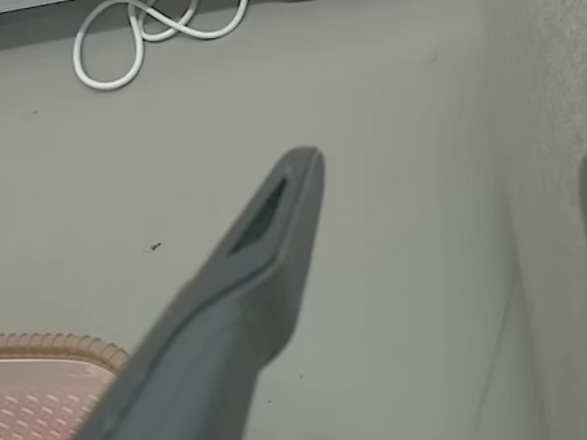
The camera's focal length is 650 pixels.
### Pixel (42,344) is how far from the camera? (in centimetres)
36.3 centimetres

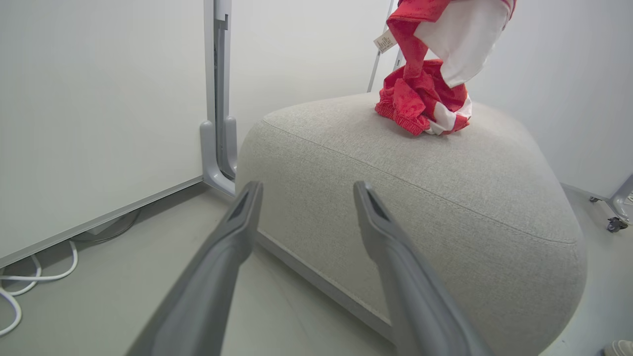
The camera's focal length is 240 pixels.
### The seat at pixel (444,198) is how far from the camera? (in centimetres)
29.5 centimetres

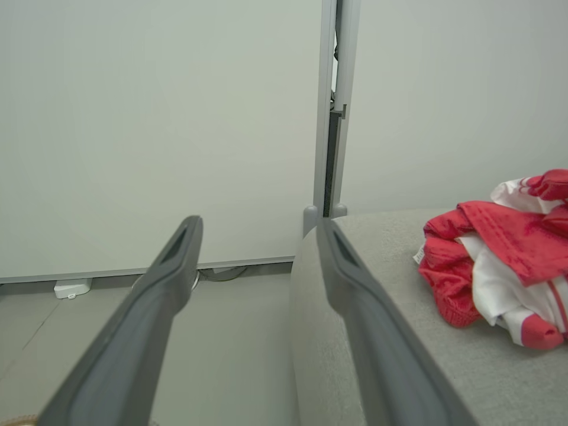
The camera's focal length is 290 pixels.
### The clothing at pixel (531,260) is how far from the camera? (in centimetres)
23.4 centimetres

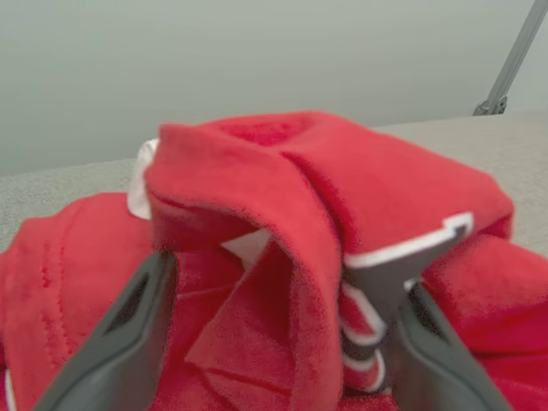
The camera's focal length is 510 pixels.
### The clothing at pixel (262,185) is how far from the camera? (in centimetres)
8.4 centimetres

